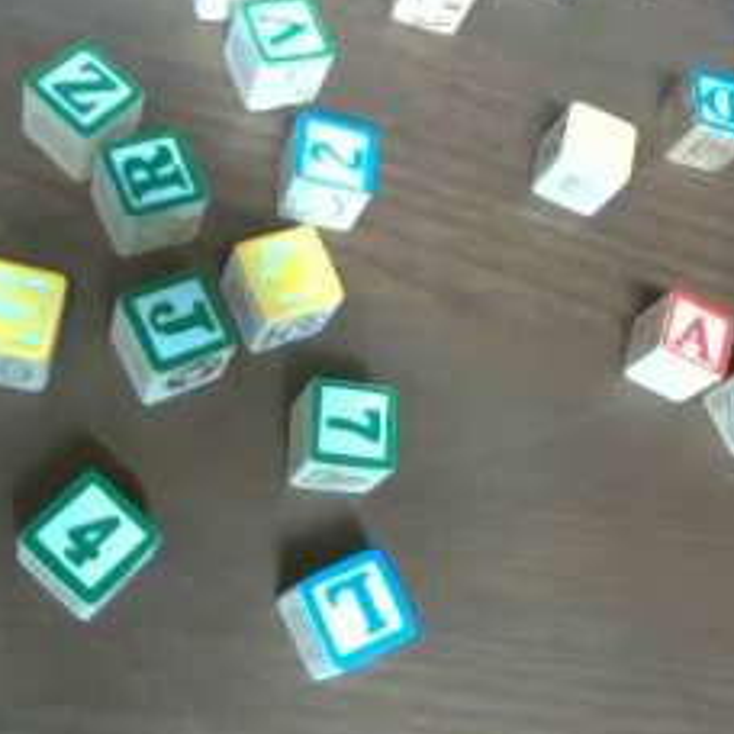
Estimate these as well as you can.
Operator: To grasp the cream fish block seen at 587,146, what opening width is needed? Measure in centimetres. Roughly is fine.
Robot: The cream fish block seen at 587,146: about 4cm.
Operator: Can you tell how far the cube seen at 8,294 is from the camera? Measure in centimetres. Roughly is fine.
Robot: Maybe 32cm.
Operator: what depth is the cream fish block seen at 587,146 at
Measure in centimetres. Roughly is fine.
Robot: Approximately 42cm.
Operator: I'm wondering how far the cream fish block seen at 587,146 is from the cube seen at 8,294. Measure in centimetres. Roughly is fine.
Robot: Somewhere around 23cm.
